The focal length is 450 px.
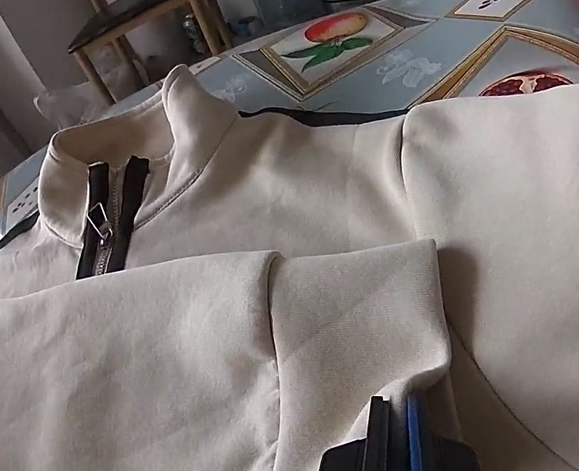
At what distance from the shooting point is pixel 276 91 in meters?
0.334

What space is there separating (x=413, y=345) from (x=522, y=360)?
0.037 metres

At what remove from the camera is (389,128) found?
0.757 feet

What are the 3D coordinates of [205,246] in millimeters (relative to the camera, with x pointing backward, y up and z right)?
(-242, -5, -46)

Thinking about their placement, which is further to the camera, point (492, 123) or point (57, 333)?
point (57, 333)

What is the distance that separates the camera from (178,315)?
0.191 m

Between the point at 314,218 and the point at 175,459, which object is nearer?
the point at 175,459

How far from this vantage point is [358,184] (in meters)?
0.227

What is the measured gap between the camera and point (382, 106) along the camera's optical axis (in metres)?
0.273

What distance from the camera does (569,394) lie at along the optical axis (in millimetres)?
110

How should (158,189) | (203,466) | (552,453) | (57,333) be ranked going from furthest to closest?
(158,189), (57,333), (203,466), (552,453)

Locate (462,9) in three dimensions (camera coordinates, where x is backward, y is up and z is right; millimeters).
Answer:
(-309, 187, 126)

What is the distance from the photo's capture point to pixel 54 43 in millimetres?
1397

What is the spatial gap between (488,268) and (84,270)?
24.0 cm

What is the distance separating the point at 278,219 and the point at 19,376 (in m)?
0.178

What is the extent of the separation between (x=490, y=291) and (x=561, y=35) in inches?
7.66

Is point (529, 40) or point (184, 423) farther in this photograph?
point (529, 40)

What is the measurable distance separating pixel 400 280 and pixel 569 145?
0.089 metres

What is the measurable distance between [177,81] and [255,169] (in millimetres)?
80

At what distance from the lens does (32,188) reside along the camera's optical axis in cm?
41.5

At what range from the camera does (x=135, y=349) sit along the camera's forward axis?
0.194m

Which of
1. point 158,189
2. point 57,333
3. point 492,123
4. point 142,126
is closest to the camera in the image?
point 492,123

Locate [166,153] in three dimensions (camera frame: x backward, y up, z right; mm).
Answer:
(-313, 60, -90)
